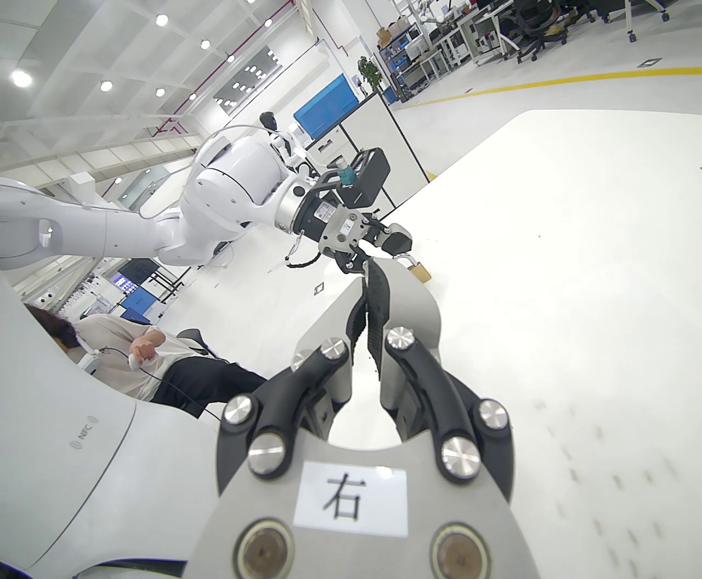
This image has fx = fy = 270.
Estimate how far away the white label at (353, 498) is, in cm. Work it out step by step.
True span ≈ 2.2 cm
Edge pixels: (298, 495), (407, 502)
Apparent span = √((407 - 298)² + (502 - 495)²) = 109 px
Depth = focal length · true span / apparent span = 270 · 2.2 / 109 = 5.4 cm
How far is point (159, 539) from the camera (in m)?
0.269
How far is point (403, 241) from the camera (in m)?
0.366
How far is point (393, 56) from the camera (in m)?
4.562
